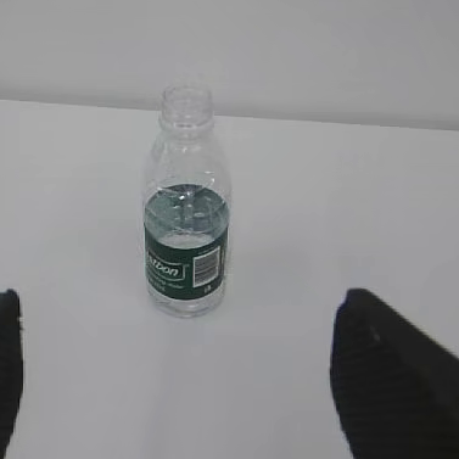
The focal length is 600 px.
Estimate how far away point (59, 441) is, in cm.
36.9
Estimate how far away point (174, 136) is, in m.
0.351
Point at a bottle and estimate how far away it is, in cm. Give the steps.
Position in the image: (184, 205)
Opposite edges: (143, 201), (230, 201)
Apparent size = 230 − 143 = 87 px
True size ≈ 5.6 cm
Distance = focal length × true size / apparent size = 600 × 5.6 / 87 = 38.6 cm
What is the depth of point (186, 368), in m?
0.406
